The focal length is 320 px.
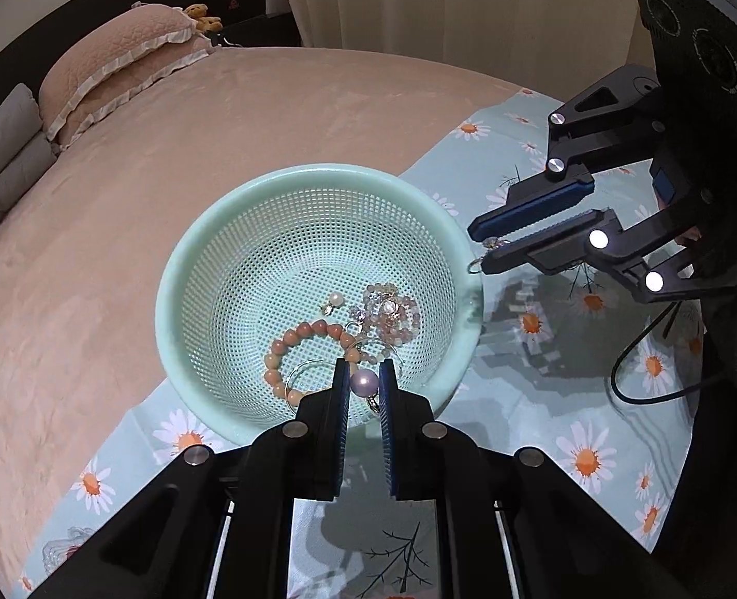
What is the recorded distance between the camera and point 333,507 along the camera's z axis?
18.3 cm

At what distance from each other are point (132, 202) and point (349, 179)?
35.3 centimetres

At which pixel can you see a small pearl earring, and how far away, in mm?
[334, 301], 258 mm

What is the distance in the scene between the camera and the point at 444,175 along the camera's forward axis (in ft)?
1.096

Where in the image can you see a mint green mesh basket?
[197, 263]

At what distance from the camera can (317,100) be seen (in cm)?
45.7

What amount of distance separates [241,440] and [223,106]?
1.963 feet

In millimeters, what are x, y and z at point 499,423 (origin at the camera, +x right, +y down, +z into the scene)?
(97, 92, 211)

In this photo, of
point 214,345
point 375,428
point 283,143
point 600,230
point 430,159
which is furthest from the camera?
point 283,143

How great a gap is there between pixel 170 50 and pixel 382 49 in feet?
2.836

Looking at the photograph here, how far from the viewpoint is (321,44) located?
115.0 cm

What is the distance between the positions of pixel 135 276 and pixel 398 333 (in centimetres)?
28.5

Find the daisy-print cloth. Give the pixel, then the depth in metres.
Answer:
(585, 460), 0.182 metres

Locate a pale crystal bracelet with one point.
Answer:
[394,310]

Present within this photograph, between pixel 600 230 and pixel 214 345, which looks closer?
pixel 600 230

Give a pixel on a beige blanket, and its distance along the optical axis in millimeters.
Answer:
[156, 170], 393 millimeters

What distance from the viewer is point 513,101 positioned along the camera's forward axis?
475mm

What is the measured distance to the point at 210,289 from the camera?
22.6 centimetres

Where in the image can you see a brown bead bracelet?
(306, 336)

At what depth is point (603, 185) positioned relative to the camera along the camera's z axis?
0.321m

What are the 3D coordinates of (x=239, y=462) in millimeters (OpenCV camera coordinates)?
(-32, 41, 69)

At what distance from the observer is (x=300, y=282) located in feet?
0.892

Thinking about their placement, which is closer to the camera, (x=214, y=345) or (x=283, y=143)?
(x=214, y=345)
